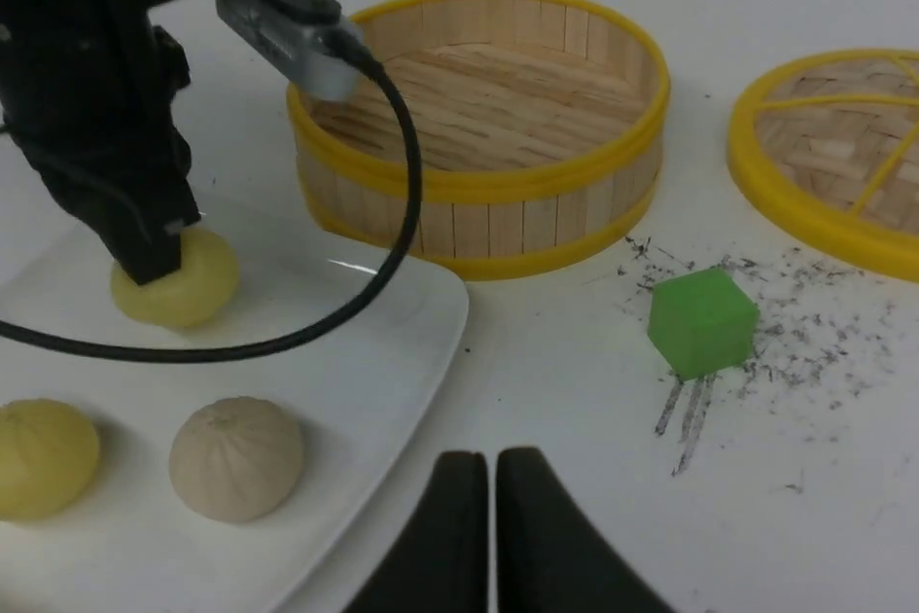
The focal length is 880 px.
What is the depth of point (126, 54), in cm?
31.0
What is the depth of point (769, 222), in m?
0.50
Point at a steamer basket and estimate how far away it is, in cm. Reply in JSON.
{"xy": [491, 116], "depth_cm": 55.0}
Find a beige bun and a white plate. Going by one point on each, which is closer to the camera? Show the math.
Beige bun: at (236, 458), depth: about 34.9 cm
White plate: at (356, 350), depth: about 43.6 cm
Depths: 34.9 < 43.6
Closer to the camera: beige bun
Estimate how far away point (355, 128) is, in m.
0.54
